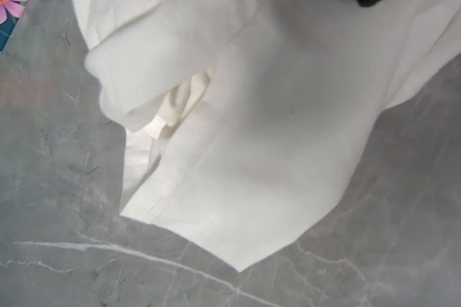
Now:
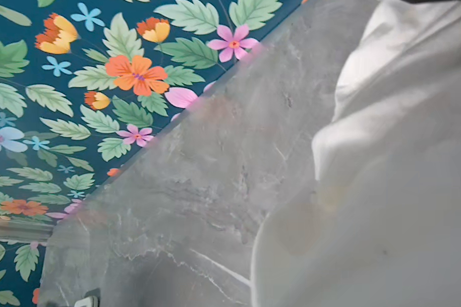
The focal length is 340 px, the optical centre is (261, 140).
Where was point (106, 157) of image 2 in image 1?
out of view
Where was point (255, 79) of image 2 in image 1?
[31, 30]
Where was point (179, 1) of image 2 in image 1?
out of view
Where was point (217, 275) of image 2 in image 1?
[43, 254]
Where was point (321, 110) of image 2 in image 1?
hidden
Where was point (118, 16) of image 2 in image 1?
out of view
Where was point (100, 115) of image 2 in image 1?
out of view
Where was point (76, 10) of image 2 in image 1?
out of view
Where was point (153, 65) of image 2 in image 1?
out of view
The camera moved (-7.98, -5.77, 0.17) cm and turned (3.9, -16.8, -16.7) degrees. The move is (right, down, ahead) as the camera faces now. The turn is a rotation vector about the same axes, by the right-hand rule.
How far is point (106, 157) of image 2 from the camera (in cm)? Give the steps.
In image 1: out of view, so can't triangulate
Depth ≈ 61.0 cm
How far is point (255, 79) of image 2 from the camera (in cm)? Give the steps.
In image 1: (31, 30)
Lens distortion: small, but non-square pixels can throw off triangulation
Depth ≈ 38.7 cm
